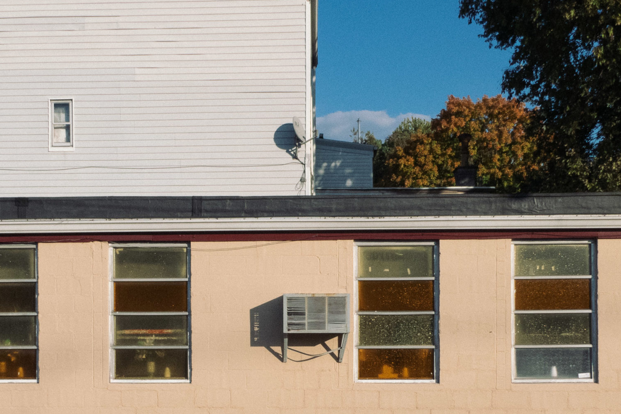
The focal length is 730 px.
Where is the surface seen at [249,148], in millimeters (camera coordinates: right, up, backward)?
(-1313, 1265, -16215)

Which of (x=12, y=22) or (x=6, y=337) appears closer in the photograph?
(x=6, y=337)

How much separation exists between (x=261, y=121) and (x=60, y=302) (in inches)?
312

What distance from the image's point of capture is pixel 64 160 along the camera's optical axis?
54.6ft

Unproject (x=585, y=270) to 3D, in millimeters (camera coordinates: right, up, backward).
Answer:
(3364, -778, -8738)

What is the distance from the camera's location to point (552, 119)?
17.3 m

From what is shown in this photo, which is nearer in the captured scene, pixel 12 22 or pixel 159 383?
pixel 159 383

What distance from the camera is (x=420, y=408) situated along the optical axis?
865 cm

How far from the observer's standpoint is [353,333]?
887 cm

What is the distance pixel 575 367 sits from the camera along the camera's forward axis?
28.4ft

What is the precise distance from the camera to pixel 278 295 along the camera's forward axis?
8928 mm

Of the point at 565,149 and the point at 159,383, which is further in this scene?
the point at 565,149

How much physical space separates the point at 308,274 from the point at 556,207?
10.1ft

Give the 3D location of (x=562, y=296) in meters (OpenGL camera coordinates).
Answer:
(3.08, -1.09, -8.75)

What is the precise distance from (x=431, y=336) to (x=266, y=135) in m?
8.33

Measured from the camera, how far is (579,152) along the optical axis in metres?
17.2

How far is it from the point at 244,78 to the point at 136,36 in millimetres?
2604

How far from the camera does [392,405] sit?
8.68 metres

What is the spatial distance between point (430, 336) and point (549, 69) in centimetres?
963

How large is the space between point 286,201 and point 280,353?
1844 mm

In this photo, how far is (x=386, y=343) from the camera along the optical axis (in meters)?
8.87
